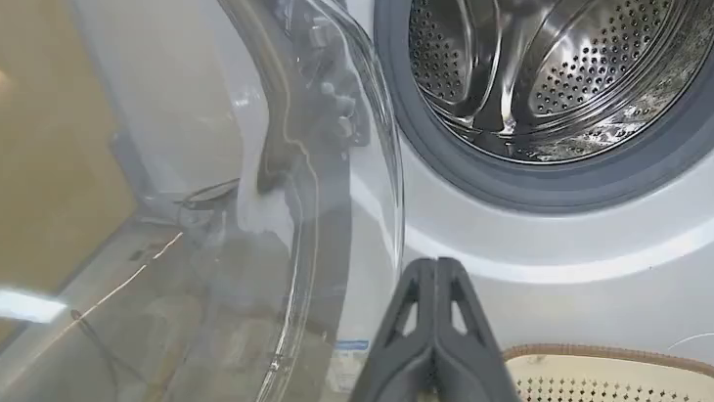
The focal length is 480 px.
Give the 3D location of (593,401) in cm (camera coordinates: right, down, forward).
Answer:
(28.8, 24.8, 53.3)

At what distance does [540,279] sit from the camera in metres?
0.505

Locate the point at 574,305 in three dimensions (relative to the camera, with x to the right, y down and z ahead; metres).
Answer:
(0.248, 0.120, 0.512)

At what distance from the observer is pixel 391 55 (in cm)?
42.5

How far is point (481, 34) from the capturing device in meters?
0.754

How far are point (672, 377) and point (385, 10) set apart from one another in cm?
49.2

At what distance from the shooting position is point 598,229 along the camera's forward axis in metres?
0.473

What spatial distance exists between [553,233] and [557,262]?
4.0 centimetres

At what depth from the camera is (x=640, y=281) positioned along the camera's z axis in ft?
1.566

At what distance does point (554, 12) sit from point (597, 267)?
16.69 inches

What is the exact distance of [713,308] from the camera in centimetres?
47.9

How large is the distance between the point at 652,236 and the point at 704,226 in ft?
0.172

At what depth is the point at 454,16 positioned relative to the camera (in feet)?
2.421

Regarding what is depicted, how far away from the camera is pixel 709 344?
20.00 inches

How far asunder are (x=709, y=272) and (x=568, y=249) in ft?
0.511

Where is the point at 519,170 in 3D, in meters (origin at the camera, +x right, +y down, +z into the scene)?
(0.165, -0.032, 0.476)

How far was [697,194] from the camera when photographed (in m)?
0.431

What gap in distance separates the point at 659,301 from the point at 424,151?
32.0 centimetres
